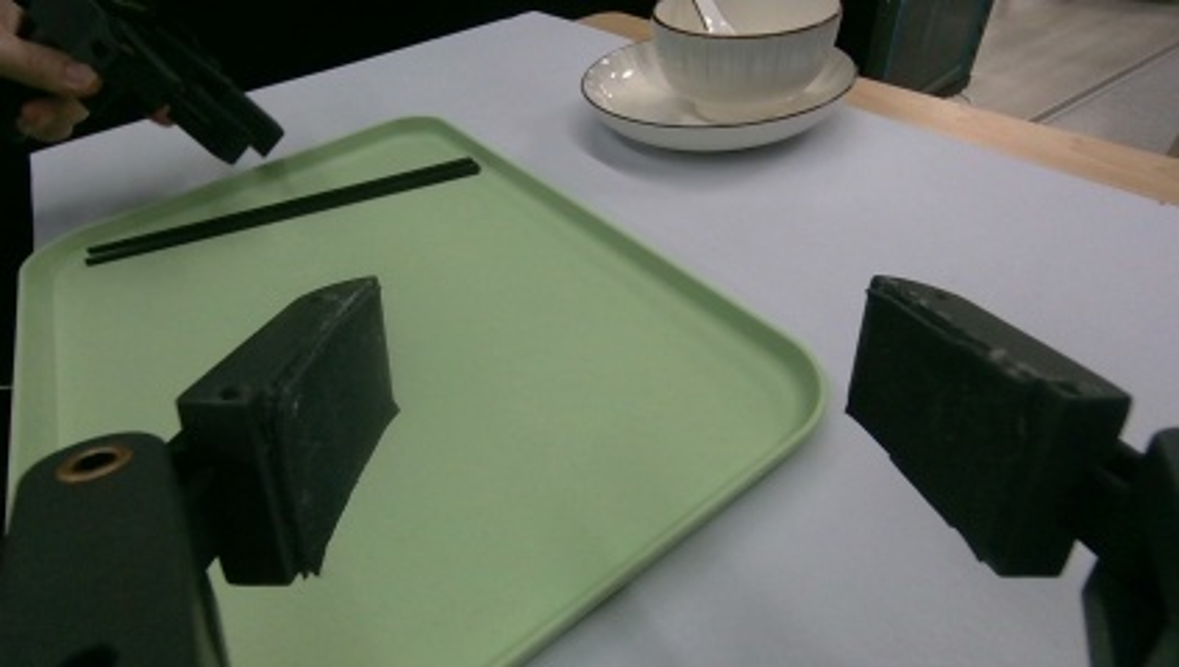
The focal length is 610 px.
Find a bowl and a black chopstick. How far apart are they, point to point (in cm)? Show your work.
Bowl: at (738, 73), depth ≈ 34.6 cm
Black chopstick: at (162, 240), depth ≈ 36.2 cm
Difference across the image ≈ 35.6 cm
Depth difference = 36.2 − 34.6 = 1.6 cm
Distance = √(difference across the image² + depth difference²) = √(35.6² + 1.6²) = 35.6 cm
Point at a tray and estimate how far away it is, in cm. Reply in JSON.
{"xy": [607, 398], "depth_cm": 23.7}
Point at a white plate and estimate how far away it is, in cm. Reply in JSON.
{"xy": [613, 90], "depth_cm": 43.1}
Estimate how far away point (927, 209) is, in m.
0.315
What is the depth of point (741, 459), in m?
0.209
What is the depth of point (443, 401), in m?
0.245
